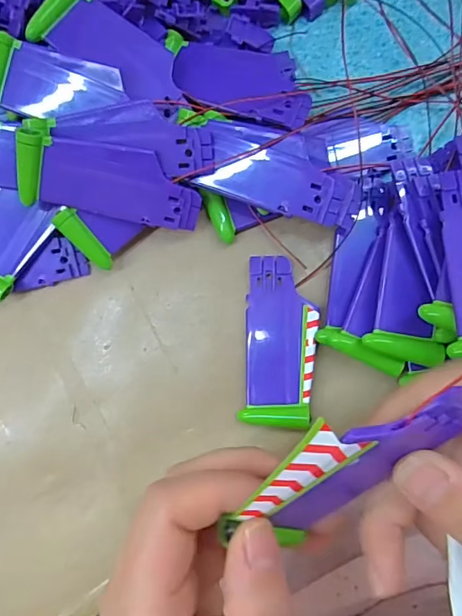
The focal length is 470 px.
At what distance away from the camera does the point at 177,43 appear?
10.03 inches

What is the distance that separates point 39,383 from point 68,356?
0.02 meters

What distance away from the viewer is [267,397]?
0.817ft

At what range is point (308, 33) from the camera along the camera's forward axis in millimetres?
262

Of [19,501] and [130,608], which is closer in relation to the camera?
[130,608]

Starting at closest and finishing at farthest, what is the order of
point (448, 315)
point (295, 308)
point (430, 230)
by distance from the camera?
point (448, 315) < point (430, 230) < point (295, 308)

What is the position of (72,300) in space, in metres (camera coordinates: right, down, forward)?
(-0.091, -0.005, 0.268)

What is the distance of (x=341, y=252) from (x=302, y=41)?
0.12 meters

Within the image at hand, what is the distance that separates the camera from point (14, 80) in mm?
234

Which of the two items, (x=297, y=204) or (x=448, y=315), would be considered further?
(x=297, y=204)

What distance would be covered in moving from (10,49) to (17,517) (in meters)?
0.25

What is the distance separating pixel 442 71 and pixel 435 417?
0.20 m

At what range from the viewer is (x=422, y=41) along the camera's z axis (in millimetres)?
253

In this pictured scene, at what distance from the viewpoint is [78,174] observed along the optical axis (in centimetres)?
23.3

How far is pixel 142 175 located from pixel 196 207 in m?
0.03

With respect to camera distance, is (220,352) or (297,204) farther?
(220,352)

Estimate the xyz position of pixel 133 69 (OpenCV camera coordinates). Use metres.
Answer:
(-0.049, -0.120, 0.235)

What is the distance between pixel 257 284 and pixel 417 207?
0.289ft

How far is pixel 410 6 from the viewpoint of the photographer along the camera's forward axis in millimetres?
254

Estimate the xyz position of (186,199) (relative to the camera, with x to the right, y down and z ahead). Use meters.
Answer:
(-0.023, -0.056, 0.241)

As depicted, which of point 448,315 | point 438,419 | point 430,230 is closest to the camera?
point 438,419

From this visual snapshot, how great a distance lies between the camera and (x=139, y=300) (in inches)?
10.40

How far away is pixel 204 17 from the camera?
26.3 cm
